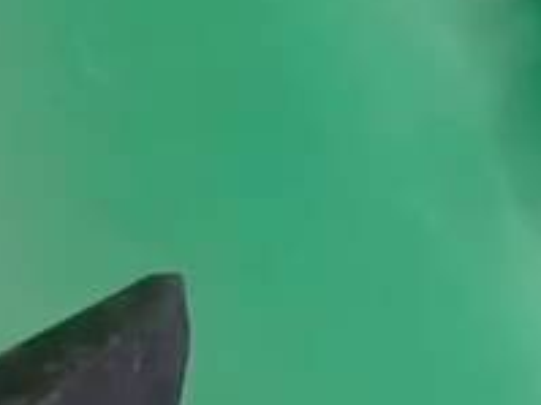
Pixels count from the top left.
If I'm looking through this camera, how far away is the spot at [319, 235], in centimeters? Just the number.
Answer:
28.1
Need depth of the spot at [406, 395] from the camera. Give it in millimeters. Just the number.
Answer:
278
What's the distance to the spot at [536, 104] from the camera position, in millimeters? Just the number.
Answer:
367
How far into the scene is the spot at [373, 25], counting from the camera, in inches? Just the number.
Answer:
12.9
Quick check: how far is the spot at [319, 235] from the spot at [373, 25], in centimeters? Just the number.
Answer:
9.2
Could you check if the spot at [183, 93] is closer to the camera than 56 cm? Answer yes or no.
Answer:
Yes
